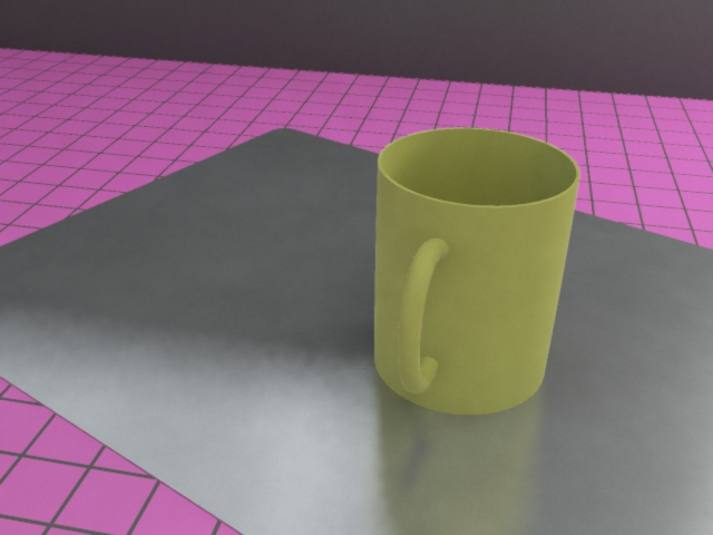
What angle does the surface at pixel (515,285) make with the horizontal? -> 90 degrees
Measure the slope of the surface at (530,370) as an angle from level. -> 89 degrees
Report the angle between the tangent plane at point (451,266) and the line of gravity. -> 0 degrees
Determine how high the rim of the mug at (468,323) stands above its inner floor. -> 10.8 cm
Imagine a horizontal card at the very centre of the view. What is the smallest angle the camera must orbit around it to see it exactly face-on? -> 59 degrees
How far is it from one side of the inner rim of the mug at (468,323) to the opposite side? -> 9.2 cm
